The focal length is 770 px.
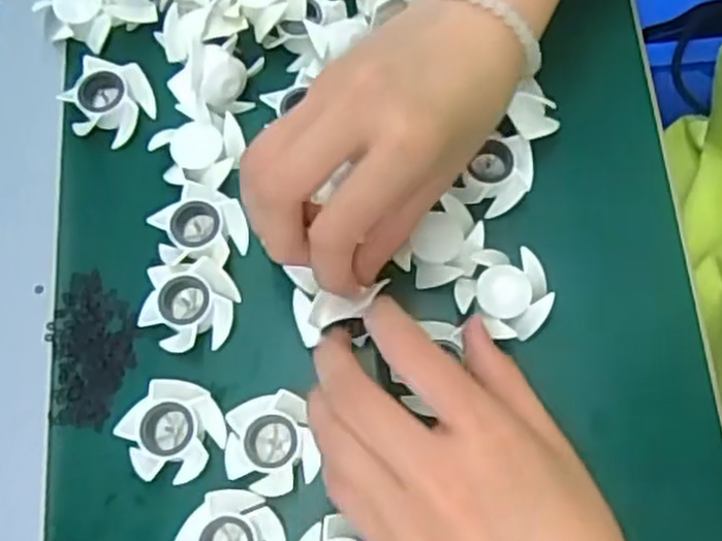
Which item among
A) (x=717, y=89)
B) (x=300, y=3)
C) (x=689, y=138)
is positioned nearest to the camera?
(x=300, y=3)

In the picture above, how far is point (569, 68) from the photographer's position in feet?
1.165

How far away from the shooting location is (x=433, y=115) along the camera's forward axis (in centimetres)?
28.1

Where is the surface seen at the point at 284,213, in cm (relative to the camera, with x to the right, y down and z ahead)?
(-2.8, -2.1, 28.5)

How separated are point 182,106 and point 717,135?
1.001 ft

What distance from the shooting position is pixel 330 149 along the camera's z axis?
0.903 ft

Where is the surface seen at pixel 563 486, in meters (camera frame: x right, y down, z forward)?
(0.070, 0.075, 0.262)

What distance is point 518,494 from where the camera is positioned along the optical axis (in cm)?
25.5

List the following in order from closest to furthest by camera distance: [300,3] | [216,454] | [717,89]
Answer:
[216,454] → [300,3] → [717,89]

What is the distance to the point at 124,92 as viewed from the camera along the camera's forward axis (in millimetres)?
379

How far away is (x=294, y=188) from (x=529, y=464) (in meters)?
0.127

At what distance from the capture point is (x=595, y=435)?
1.111ft

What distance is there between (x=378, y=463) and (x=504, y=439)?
0.143 feet

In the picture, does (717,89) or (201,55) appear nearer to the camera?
(201,55)

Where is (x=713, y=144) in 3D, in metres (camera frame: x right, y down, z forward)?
(0.213, -0.077, 0.454)

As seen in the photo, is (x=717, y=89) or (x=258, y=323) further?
(x=717, y=89)

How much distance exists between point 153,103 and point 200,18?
0.049 metres

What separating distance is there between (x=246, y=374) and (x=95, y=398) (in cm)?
6.8

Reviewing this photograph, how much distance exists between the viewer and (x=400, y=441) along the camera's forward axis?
0.853ft

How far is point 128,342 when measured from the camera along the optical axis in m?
0.358

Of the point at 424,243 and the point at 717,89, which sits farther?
the point at 717,89

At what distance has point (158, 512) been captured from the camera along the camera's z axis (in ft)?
1.098

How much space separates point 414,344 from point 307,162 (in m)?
0.076
